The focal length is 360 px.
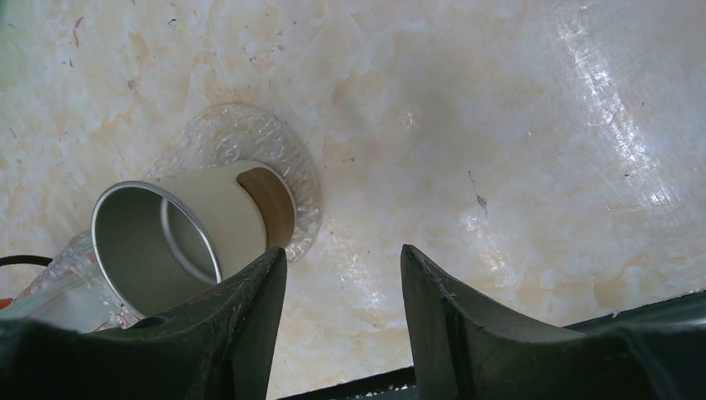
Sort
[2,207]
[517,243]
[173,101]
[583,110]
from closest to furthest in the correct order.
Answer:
[583,110]
[517,243]
[173,101]
[2,207]

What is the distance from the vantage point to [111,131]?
270 mm

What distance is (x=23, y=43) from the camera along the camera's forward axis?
273mm

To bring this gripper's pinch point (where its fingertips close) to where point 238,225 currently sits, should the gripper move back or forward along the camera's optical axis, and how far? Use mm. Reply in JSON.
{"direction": "forward", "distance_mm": 24}

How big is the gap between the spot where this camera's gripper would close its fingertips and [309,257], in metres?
0.10

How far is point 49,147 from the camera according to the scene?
0.30 m

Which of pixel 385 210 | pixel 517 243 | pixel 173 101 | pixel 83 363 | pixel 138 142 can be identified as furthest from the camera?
pixel 138 142

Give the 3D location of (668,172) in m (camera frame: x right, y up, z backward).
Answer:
(0.142, 0.014, -0.161)

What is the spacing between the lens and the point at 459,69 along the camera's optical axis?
17.7 cm

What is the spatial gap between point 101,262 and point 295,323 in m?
0.13

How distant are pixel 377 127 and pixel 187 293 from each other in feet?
0.48

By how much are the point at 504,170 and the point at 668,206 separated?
0.241 feet

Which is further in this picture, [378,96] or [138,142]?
[138,142]

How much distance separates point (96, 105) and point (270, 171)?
158 millimetres

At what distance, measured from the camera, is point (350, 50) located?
0.631 ft

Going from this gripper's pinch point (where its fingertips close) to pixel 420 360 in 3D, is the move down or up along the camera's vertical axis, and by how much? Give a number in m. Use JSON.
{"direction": "down", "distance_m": 0.029}

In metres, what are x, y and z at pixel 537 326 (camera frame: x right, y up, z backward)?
(0.037, -0.025, -0.072)

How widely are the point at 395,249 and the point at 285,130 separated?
3.88 inches

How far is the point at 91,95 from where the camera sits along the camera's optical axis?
266 millimetres

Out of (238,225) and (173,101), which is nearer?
(238,225)

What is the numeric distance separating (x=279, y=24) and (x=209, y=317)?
0.580 ft

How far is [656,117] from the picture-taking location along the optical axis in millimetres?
156

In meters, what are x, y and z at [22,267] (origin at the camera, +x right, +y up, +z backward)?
(-0.347, -0.068, -0.374)

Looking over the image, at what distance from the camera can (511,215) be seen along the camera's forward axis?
0.19 m

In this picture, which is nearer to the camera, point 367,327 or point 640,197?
point 640,197

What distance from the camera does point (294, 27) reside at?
7.82 inches

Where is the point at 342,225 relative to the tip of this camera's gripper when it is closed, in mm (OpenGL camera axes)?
(-3, 6, -78)
